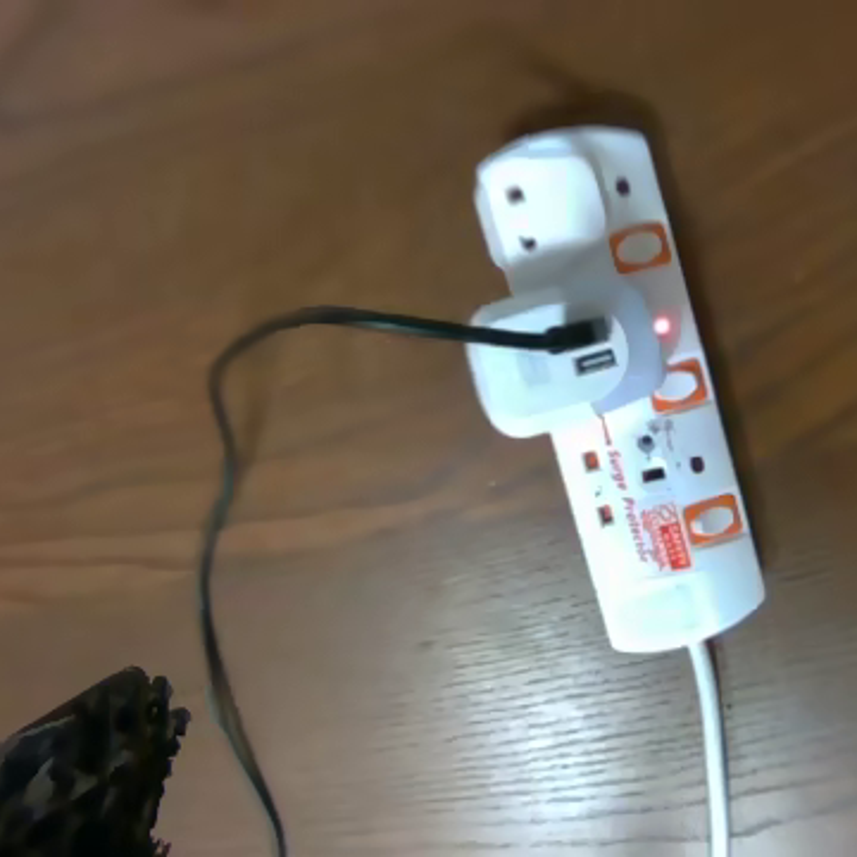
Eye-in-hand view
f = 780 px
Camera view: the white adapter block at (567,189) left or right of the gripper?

right

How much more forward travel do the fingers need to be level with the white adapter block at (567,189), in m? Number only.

0.228

